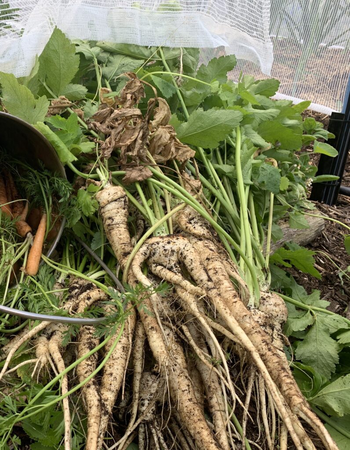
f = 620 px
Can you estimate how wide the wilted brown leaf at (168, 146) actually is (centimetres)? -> About 5.3 cm.
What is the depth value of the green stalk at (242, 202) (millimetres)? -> Maybe 1001 mm.
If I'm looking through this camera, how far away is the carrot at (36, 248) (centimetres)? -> Roughly 91.6 cm from the viewpoint.
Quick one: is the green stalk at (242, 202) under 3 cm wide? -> yes
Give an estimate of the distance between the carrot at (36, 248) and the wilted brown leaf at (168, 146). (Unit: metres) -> Roughly 0.261 m in a straight line.
